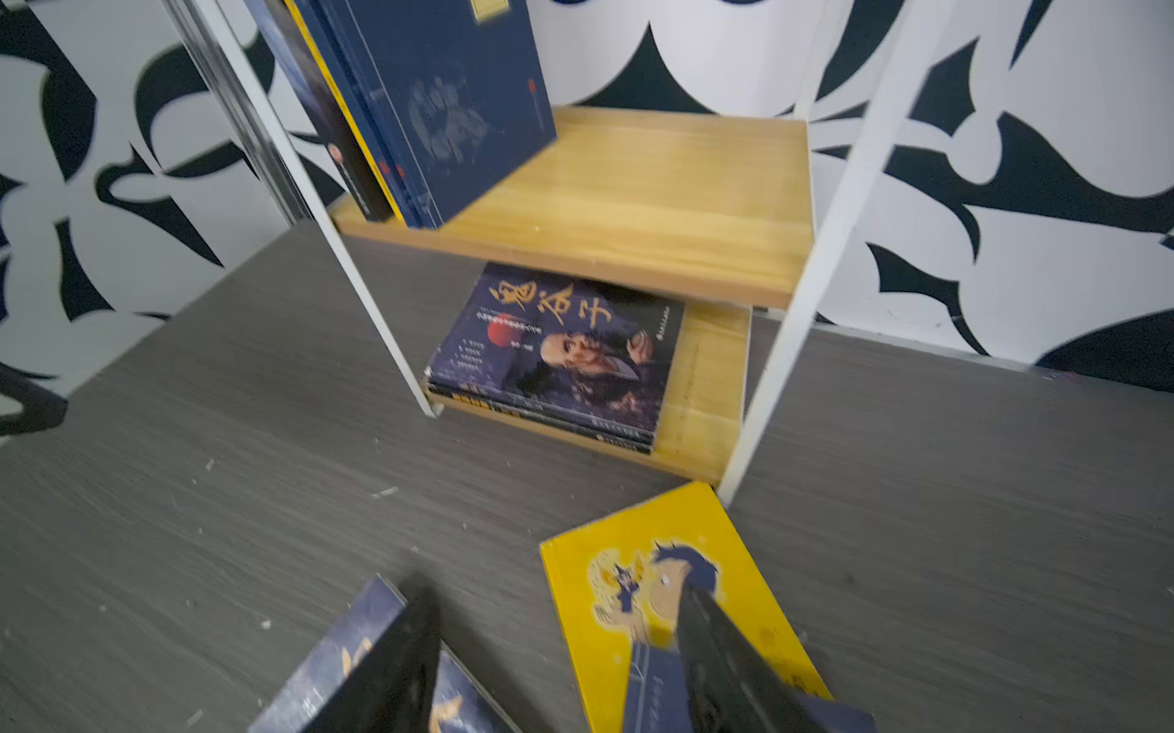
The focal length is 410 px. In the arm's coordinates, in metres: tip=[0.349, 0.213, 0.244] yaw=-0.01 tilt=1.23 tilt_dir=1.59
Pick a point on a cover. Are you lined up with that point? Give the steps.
Cover: pixel (556, 344)
Going straight down, the gripper lands at: (589, 719)
Error right in the picture ≈ -0.013 m
Error up in the picture ≈ 0.246 m
Picture right, in the arm's axes = (cos(yaw), sin(yaw)) = (cos(-0.01), sin(-0.01)) = (1.000, -0.010)
Picture up, in the arm's axes = (-sin(yaw), cos(yaw)) = (0.010, 1.000)
Move = error right × picture right + error up × picture up = -0.013 × (1.000, -0.010) + 0.246 × (0.010, 1.000) = (-0.011, 0.246) m
New position = tip + move = (0.349, 0.213) + (-0.011, 0.246) = (0.338, 0.459) m
Length of the move = √((-0.011)² + 0.246²) = 0.246 m
Lined up (within 0.02 m)? 0.246 ≥ 0.02, so no
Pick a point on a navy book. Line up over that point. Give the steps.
Navy book: pixel (442, 59)
Going straight down, the gripper lands at: (589, 719)
Error right in the picture ≈ -0.055 m
Error up in the picture ≈ 0.241 m
Picture right, in the arm's axes = (cos(yaw), sin(yaw)) = (cos(-0.01), sin(-0.01)) = (1.000, -0.010)
Picture up, in the arm's axes = (-sin(yaw), cos(yaw)) = (0.010, 1.000)
Move = error right × picture right + error up × picture up = -0.055 × (1.000, -0.010) + 0.241 × (0.010, 1.000) = (-0.053, 0.242) m
New position = tip + move = (0.349, 0.213) + (-0.053, 0.242) = (0.296, 0.455) m
Length of the move = √((-0.053)² + 0.242²) = 0.248 m
Lined up before moving (within 0.02 m)? 0.248 ≥ 0.02, so no
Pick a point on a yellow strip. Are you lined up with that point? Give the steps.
Yellow strip: pixel (307, 32)
Going straight down, the gripper lands at: (589, 719)
Error right in the picture ≈ -0.104 m
Error up in the picture ≈ 0.204 m
Picture right, in the arm's axes = (cos(yaw), sin(yaw)) = (cos(-0.01), sin(-0.01)) = (1.000, -0.010)
Picture up, in the arm's axes = (-sin(yaw), cos(yaw)) = (0.010, 1.000)
Move = error right × picture right + error up × picture up = -0.104 × (1.000, -0.010) + 0.204 × (0.010, 1.000) = (-0.102, 0.205) m
New position = tip + move = (0.349, 0.213) + (-0.102, 0.205) = (0.247, 0.418) m
Length of the move = √((-0.102)² + 0.205²) = 0.229 m
Lined up (within 0.02 m)? 0.229 ≥ 0.02, so no
